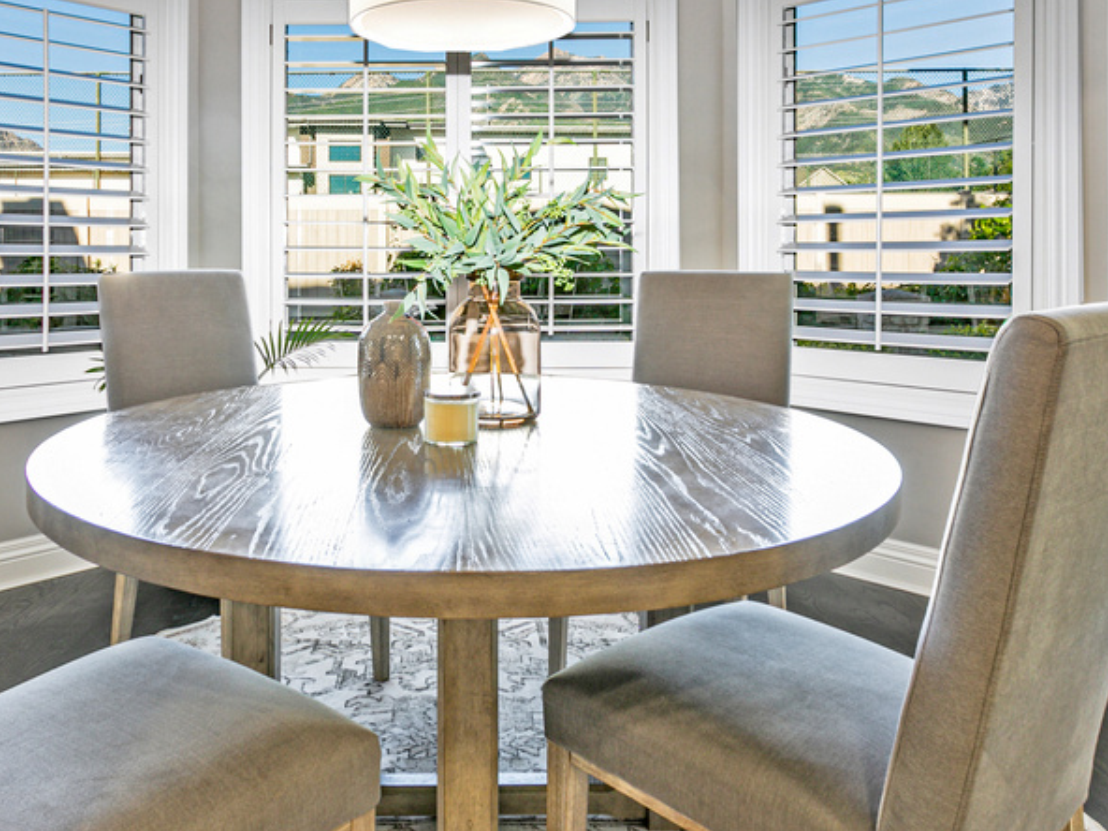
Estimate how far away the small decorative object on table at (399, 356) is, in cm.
169.6
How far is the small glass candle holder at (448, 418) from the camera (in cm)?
155.5
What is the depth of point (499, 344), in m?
1.72
